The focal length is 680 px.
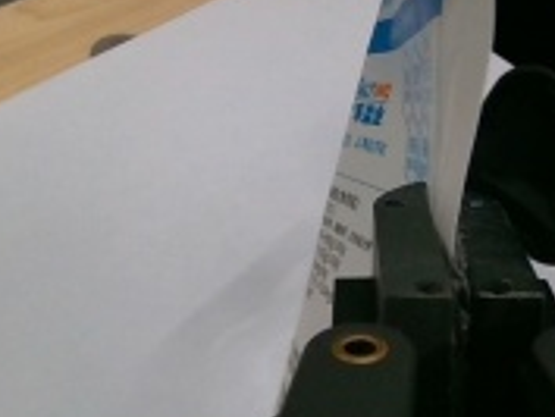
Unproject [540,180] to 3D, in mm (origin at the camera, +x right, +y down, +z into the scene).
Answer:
(114, -12, 283)

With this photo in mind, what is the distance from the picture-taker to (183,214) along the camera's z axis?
38.6 centimetres

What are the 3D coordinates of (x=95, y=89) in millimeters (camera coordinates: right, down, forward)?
(-109, -72, 434)

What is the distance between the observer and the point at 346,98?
1.578 feet

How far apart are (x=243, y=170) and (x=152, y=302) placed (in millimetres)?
106

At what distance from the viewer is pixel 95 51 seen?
0.483 meters

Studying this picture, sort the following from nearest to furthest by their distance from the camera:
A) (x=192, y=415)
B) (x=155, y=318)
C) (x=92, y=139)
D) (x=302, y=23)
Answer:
(x=192, y=415)
(x=155, y=318)
(x=92, y=139)
(x=302, y=23)

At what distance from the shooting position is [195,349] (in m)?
0.335

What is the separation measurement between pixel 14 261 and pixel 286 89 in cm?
21.2

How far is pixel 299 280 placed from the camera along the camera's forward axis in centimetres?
37.3

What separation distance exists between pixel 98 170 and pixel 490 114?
218 millimetres

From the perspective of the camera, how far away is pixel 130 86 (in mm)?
442

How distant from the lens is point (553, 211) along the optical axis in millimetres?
282

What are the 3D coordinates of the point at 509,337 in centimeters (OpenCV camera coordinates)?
(2.8, 1.5, 7.8)

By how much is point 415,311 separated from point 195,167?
0.338 m

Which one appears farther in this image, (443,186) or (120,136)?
(120,136)

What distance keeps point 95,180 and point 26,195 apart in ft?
0.117

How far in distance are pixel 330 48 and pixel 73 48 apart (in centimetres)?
17.9

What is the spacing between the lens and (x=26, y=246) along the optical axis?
0.354 meters

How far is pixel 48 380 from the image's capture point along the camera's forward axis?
0.312m

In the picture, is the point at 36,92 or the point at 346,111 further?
the point at 346,111

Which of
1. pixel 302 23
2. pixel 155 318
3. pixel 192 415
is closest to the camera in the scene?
pixel 192 415

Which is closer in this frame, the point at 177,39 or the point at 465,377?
the point at 465,377
